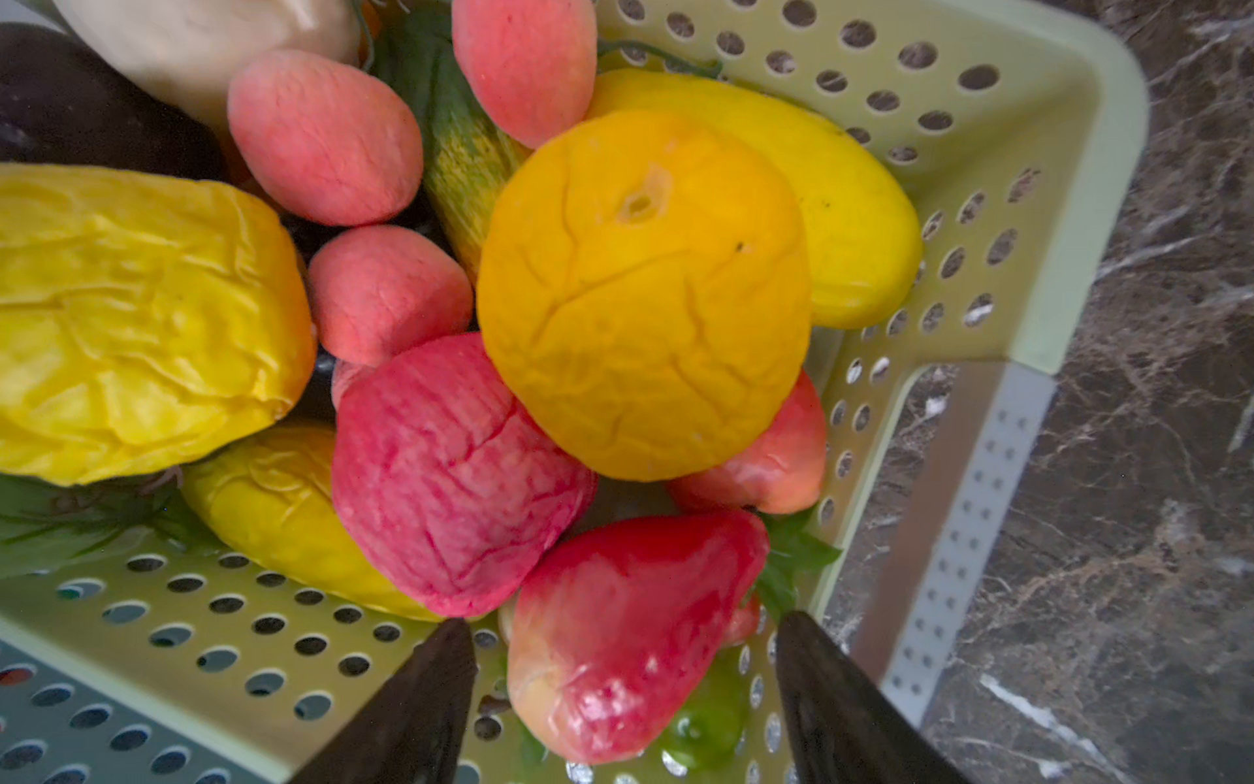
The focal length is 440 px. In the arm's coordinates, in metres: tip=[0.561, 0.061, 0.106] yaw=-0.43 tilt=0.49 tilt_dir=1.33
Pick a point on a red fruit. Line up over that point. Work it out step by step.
Red fruit: at (629, 600)
Going straight down, the gripper lands at: (623, 628)
Gap right in the image ≈ 0.001 m
Gap up in the image ≈ 0.005 m
Image right, in the arm's axes = (cos(yaw), sin(yaw)) = (cos(-0.43), sin(-0.43)) = (0.909, -0.417)
Image up, in the arm's axes = (-sin(yaw), cos(yaw)) = (0.417, 0.909)
Move = gap right · image right + gap up · image up = 0.001 · (0.909, -0.417) + 0.005 · (0.417, 0.909) = (0.003, 0.004) m
New position = tip + move = (0.561, 0.061) + (0.003, 0.004) = (0.564, 0.065) m
Distance to move = √(0.003² + 0.004²) = 0.005 m
Lined up before the move (within 0.02 m)? 0.005 < 0.02, so yes
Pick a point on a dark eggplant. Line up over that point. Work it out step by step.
Dark eggplant: at (159, 142)
Going straight down, the gripper lands at: (623, 628)
Gap right in the image ≈ -0.126 m
Gap up in the image ≈ 0.115 m
Image right, in the arm's axes = (cos(yaw), sin(yaw)) = (cos(-0.43), sin(-0.43)) = (0.909, -0.417)
Image up, in the arm's axes = (-sin(yaw), cos(yaw)) = (0.417, 0.909)
Move = gap right · image right + gap up · image up = -0.126 · (0.909, -0.417) + 0.115 · (0.417, 0.909) = (-0.067, 0.157) m
New position = tip + move = (0.561, 0.061) + (-0.067, 0.157) = (0.494, 0.218) m
Distance to move = √((-0.067)² + 0.157²) = 0.171 m
Lined up before the move (within 0.02 m)? 0.171 ≥ 0.02, so no
